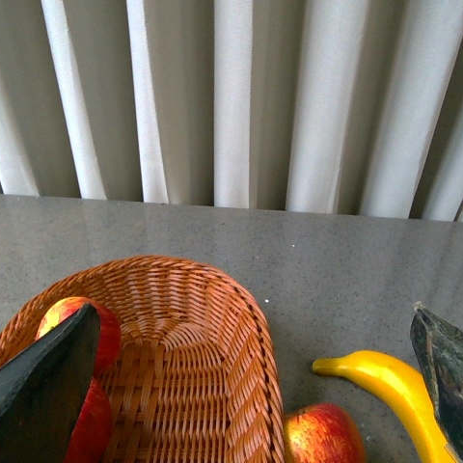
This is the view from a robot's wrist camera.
> Cutting the photo along a vertical line between the banana and the apple, which half, right or left, would the banana end up in?
right
> Which border of the image, right or left, is farther from the apple?
left
> If the banana slid straight away from the gripper, which way would it move across this image, right or left?
right
